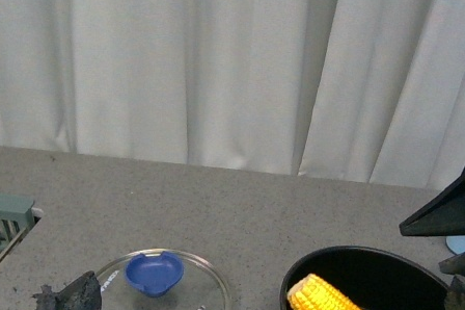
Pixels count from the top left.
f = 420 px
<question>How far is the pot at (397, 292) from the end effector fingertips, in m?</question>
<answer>0.372</answer>
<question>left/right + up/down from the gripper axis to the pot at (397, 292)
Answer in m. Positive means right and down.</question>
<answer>[0.162, 0.222]</answer>
